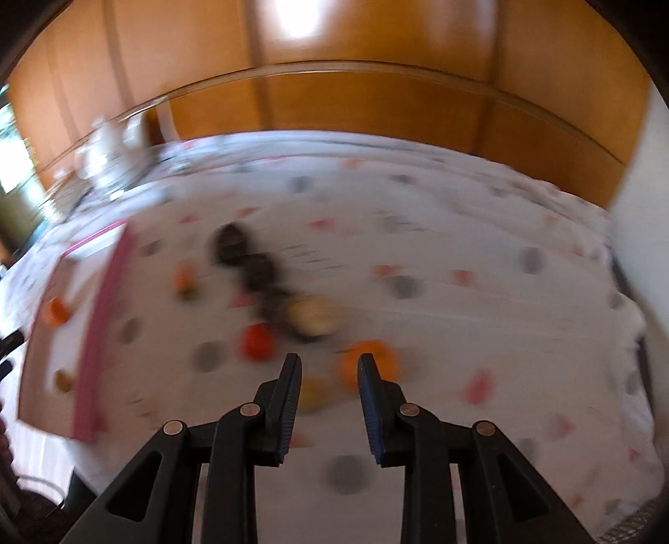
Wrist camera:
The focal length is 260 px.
Compute the depth of pixel (466, 180) in camera coordinates. Give it in cm. Roughly is fine. Tell me briefly.
Somewhere near 29 centimeters.

Is pixel (181, 103) or is pixel (413, 261) the farther one from the camera? Tell me briefly.
Pixel (181, 103), by depth.

Answer this for the image: pixel (448, 414) closer to the camera than pixel (176, 96)? Write 1 for yes and 0 for no.
1

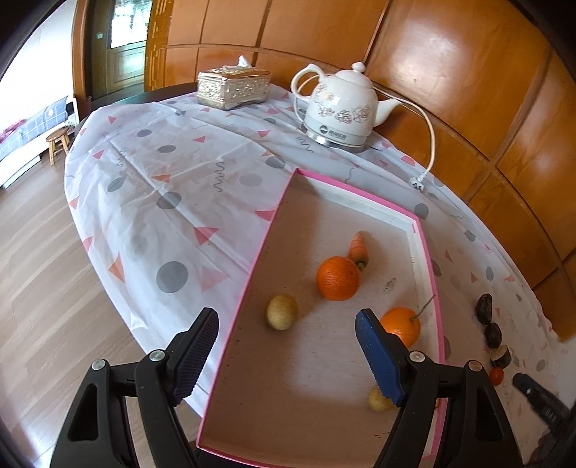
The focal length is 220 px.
Compute the depth of pixel (354, 150) in camera coordinates. Give it in cm. Roughly is fine. Tell me briefly.
Somewhere near 43 centimeters.

Is pixel (215, 230) or is pixel (403, 87) the farther one from the camera? Tell me briefly.
Pixel (403, 87), by depth.

Answer this for the image: pixel (150, 275) closer to the camera than pixel (291, 145)? Write 1 for yes and 0 for no.
1

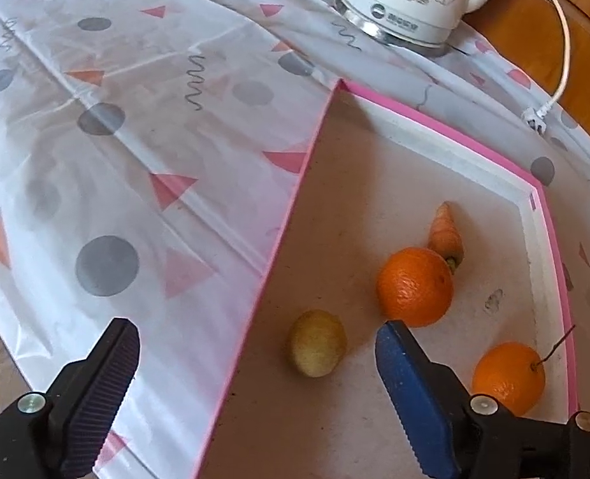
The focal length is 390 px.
Compute the depth of pixel (49, 272) in camera coordinates. Give it in cm. Roughly is fine. Tell me briefly.
Somewhere near 16 centimeters.

Is pixel (132, 260) or is pixel (551, 130) the farther one from the camera? Tell me briefly.
Pixel (551, 130), by depth.

Answer this for the image: pixel (250, 253) closer to the camera than pixel (179, 304)? Write 1 for yes and 0 for no.
0

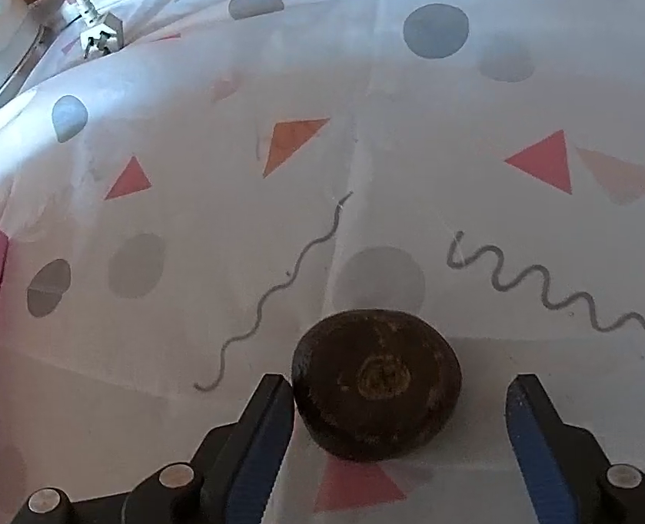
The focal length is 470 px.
Compute the depth of pixel (56, 64) in camera coordinates. Give it in cm. Roughly is fine. Tell me briefly.
Somewhere near 35 centimeters.

Is pixel (340, 251) or is pixel (1, 139) the farther one from the camera? Tell me briefly.
Pixel (1, 139), by depth.

Answer this for the image: pixel (118, 81) closer to the camera than pixel (133, 354)? Write 1 for yes and 0 for no.
0

